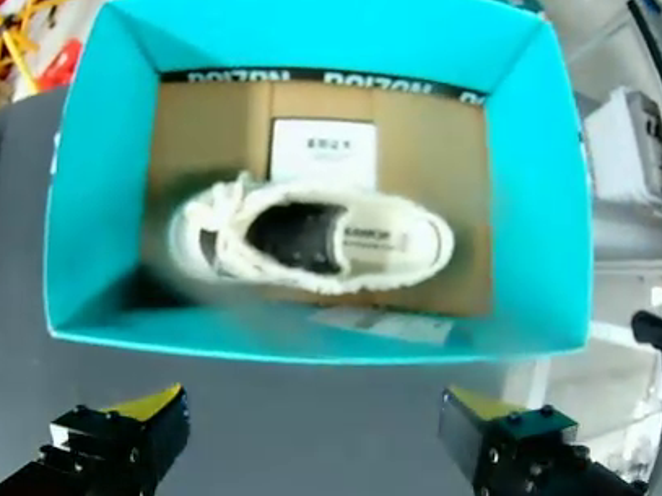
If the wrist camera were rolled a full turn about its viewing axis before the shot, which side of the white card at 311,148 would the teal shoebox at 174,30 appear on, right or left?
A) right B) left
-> B
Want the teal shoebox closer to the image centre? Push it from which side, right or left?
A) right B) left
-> B
